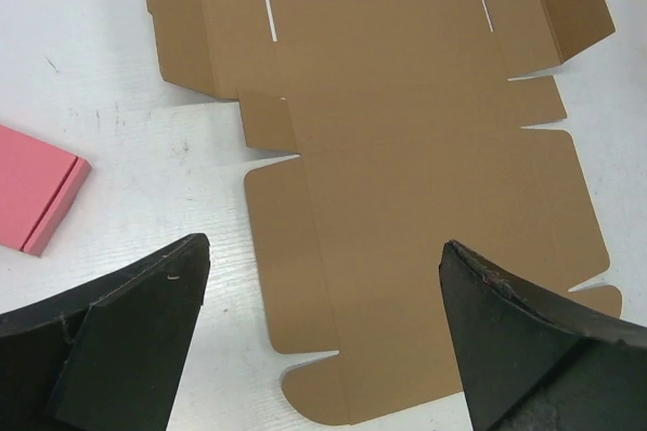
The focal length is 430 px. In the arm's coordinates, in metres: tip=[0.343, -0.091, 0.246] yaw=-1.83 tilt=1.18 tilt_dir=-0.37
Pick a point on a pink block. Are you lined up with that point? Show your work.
Pink block: at (39, 178)
Spot straight below the gripper: (267, 289)
Gap right in the image ≈ -0.178 m
Gap up in the image ≈ 0.076 m
Image right, in the arm's axes = (cos(yaw), sin(yaw)) = (cos(-1.83), sin(-1.83)) = (-0.256, -0.967)
Image up, in the arm's axes = (-sin(yaw), cos(yaw)) = (0.967, -0.256)
Move = gap right × image right + gap up × image up = -0.178 × (-0.256, -0.967) + 0.076 × (0.967, -0.256) = (0.119, 0.153) m
Goal = tip + move = (0.343, -0.091) + (0.119, 0.153) = (0.462, 0.062) m
Distance to move = √(0.119² + 0.153²) = 0.194 m
Lined up (within 0.02 m)? 0.194 ≥ 0.02, so no
